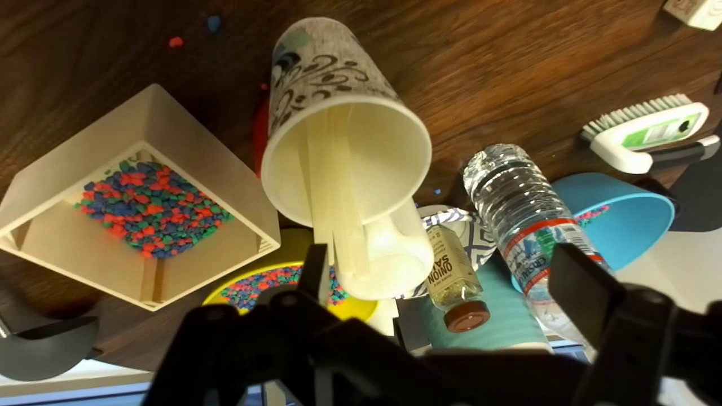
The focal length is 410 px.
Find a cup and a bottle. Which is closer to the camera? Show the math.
Cup: at (327, 76), depth ~ 20.2 cm
Bottle: at (452, 281), depth ~ 40.3 cm
Comparison: 20.2 < 40.3
Closer: cup
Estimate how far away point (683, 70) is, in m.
0.37
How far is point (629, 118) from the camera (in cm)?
37.5
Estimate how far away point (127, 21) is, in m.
0.25
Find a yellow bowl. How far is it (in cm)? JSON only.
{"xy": [296, 237], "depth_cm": 38.2}
